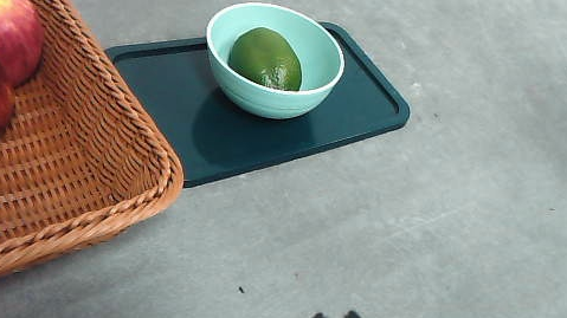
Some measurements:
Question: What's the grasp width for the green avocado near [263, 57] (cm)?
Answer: About 6.1 cm.

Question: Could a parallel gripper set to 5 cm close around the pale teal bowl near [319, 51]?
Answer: No.

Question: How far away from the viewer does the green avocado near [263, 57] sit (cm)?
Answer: About 45.9 cm.

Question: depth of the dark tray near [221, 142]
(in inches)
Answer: About 17.9 in.

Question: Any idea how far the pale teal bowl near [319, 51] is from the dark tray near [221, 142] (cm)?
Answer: About 12.9 cm.

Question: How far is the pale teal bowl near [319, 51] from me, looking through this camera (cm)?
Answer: About 50.1 cm.

